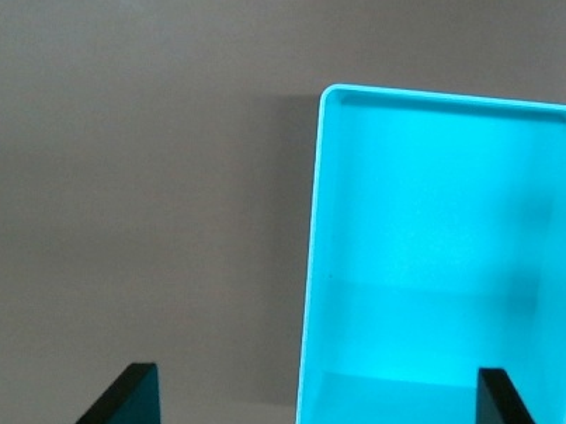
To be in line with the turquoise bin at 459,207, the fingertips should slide 115 millimetres right.
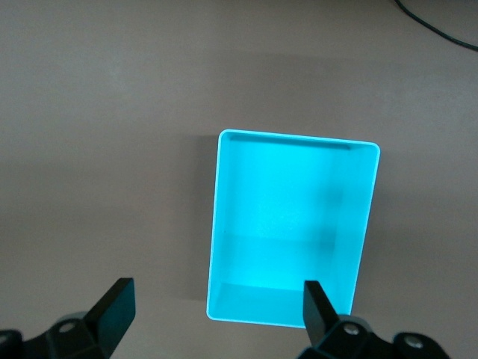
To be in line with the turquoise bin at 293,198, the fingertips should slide 112 millimetres right.
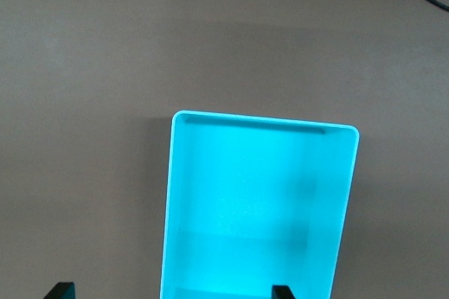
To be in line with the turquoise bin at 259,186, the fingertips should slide 112 millimetres right.
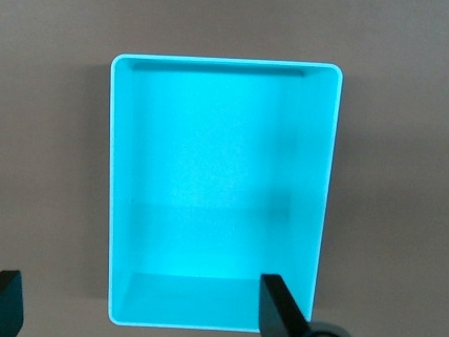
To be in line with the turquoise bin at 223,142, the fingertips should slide 83 millimetres right.
